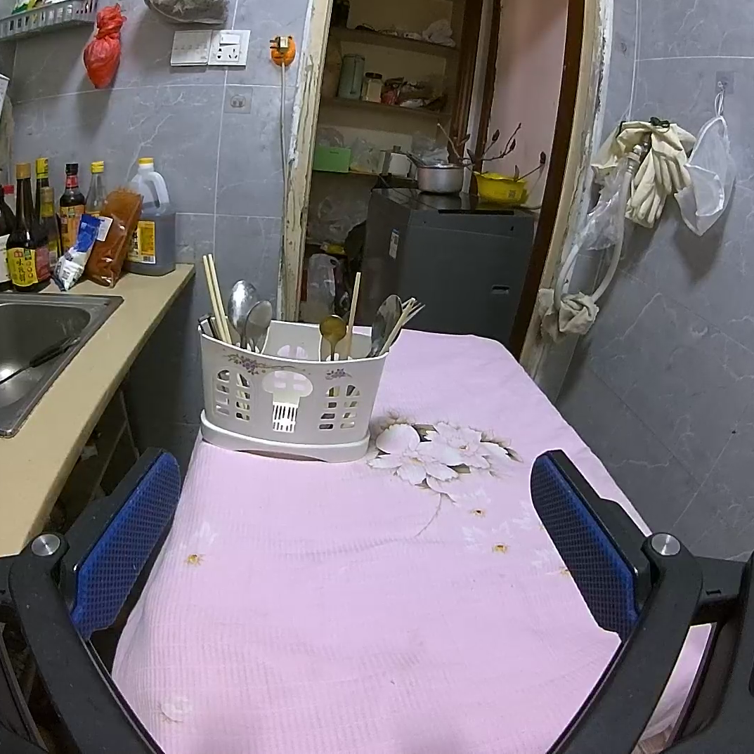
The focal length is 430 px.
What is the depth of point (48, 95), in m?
0.725
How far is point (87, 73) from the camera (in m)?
0.727
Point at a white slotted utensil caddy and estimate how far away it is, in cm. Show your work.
Pixel: (282, 403)
Edges: (203, 383), (375, 396)
Size in pixels = √((375 − 203)² + (396 − 383)²) = 172 px
Actual size ≈ 17.6 cm
Depth = focal length × actual size ÷ size in pixels = 430 × 17.6 ÷ 172 = 44.0 cm
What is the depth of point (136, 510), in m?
0.082
